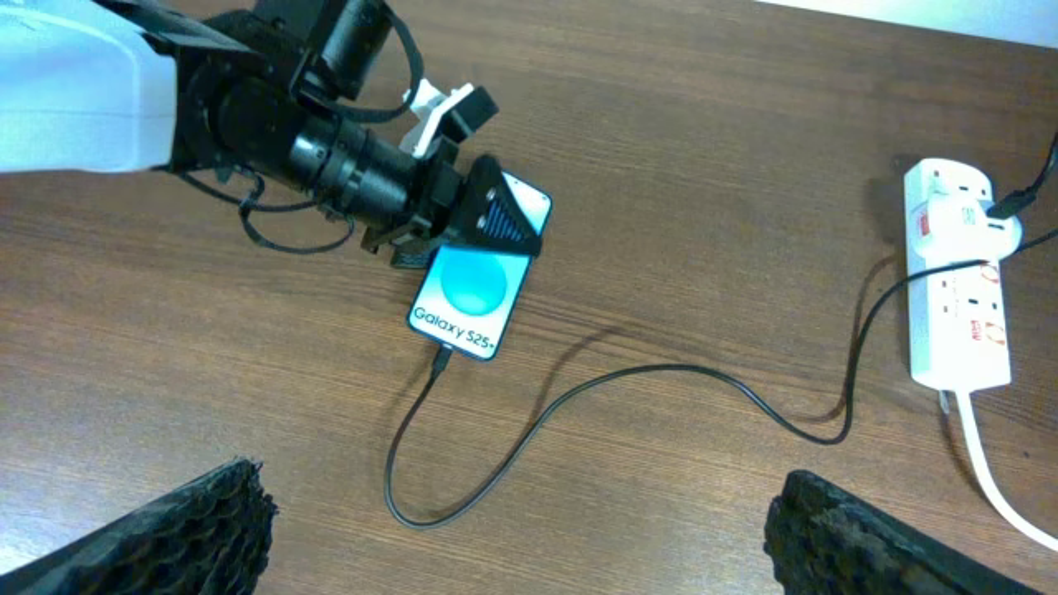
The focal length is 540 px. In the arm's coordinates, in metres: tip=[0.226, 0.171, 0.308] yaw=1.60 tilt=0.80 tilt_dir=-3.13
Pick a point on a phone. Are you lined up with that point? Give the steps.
Phone: at (460, 313)
Spot straight below the gripper: (519, 504)
Gap right in the image: about -0.047 m
Gap up in the image: about 0.138 m
Image right, in the arm's axes = (cos(yaw), sin(yaw)) = (cos(1.60), sin(1.60)) = (-0.029, 1.000)
Image up, in the arm's axes = (-sin(yaw), cos(yaw)) = (-1.000, -0.029)
Move = gap right * image right + gap up * image up = -0.047 * (-0.029, 1.000) + 0.138 * (-1.000, -0.029) = (-0.137, -0.051) m
New position = tip + move = (0.226, 0.171) + (-0.137, -0.051) = (0.089, 0.120) m
Length of the move = sqrt((-0.137)^2 + (-0.051)^2) = 0.146 m
Lined up (within 0.02 m)? 0.146 >= 0.02, so no
